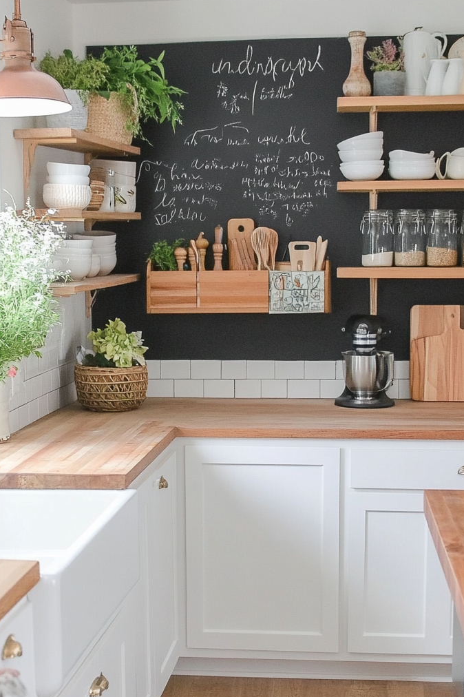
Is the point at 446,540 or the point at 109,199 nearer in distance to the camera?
the point at 446,540

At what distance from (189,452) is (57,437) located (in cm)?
47

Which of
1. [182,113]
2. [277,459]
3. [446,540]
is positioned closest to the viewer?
[446,540]

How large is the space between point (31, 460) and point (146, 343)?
53.1 inches

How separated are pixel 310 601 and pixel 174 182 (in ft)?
5.82

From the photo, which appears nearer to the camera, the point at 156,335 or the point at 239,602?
the point at 239,602

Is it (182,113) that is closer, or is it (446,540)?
(446,540)

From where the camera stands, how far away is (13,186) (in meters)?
3.25

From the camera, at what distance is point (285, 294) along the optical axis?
12.4ft

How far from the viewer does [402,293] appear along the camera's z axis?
12.9ft

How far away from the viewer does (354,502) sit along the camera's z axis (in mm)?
3295

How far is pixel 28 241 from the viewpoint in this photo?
2.98 metres

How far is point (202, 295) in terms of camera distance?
3794mm

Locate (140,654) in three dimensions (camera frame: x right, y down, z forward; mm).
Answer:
(-265, 888, 2747)

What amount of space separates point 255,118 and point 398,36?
642 millimetres

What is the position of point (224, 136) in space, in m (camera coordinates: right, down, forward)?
(-0.03, -0.87, 3.93)

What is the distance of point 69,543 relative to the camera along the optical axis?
2.57 m

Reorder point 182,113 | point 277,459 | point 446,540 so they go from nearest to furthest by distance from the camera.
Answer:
point 446,540 < point 277,459 < point 182,113

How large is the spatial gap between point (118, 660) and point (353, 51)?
245cm

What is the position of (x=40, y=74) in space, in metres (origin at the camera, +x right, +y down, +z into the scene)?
(-0.46, -0.66, 2.30)

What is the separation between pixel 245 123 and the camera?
3.91 metres

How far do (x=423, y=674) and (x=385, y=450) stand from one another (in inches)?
34.0

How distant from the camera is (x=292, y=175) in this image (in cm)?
392
